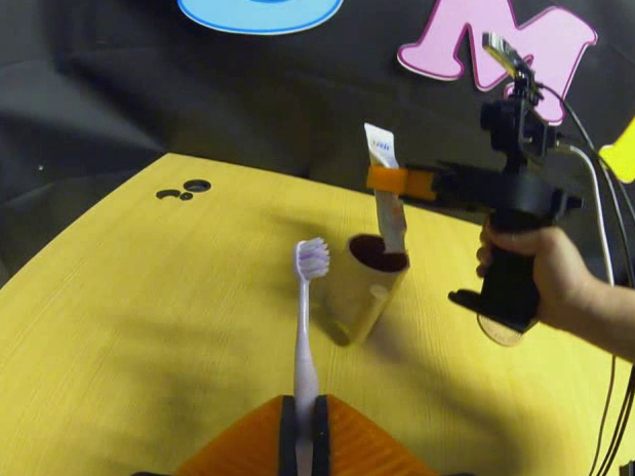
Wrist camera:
The yellow desktop seen at (115, 321) has a depth from the camera of 29 centimetres.
Measured from the camera, point (150, 92) is 52 centimetres away.
Seen from the camera, of point (272, 324) and point (32, 217) the further one is point (32, 217).
From the lens, point (49, 137) is about 48 centimetres away.
Looking through the camera, point (216, 58) is about 49 centimetres away.
Checking point (487, 404) against point (81, 79), the one with less depth is point (487, 404).
